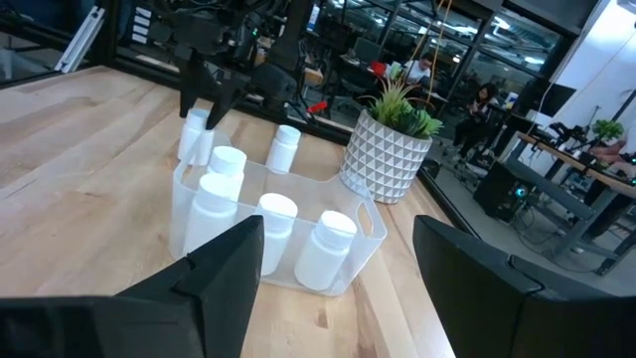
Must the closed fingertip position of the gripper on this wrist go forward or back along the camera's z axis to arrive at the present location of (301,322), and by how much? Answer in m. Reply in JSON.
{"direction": "forward", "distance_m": 0.173}

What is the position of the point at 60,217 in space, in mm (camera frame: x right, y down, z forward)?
(-227, 35, 286)

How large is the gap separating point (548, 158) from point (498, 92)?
0.876 metres

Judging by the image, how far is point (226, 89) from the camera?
0.398 metres

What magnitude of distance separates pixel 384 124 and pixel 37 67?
1.934ft

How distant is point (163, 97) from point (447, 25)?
4429 mm

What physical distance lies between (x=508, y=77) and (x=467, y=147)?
1.490m

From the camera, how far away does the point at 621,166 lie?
8.506 feet

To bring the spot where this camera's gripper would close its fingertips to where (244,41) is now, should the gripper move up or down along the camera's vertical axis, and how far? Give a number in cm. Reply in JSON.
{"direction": "up", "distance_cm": 18.3}

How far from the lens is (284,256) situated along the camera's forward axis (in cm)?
29.5

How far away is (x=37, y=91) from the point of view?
18.33 inches

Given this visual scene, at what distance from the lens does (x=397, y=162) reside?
52.4 cm

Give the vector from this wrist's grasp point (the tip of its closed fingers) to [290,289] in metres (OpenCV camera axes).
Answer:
(-0.034, 0.088, 0.202)

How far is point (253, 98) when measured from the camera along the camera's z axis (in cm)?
73.7

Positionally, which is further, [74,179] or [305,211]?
[305,211]

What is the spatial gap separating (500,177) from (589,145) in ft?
2.438

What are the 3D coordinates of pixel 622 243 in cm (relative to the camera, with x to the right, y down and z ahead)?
(267.6, 56.2, 278.6)

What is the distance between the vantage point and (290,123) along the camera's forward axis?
0.743 meters

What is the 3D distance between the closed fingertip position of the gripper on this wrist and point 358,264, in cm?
20.7

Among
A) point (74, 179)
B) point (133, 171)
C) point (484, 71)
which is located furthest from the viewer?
point (484, 71)

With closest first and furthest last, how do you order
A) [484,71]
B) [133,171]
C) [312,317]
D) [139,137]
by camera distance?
[312,317]
[133,171]
[139,137]
[484,71]

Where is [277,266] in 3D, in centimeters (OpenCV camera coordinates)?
(-3.4, 8.1, 29.8)

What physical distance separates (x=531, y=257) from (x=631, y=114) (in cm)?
257.4

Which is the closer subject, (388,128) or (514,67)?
(388,128)

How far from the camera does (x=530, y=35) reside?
4.225m

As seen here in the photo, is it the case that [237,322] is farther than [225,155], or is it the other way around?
[225,155]

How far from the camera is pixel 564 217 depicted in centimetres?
305.5
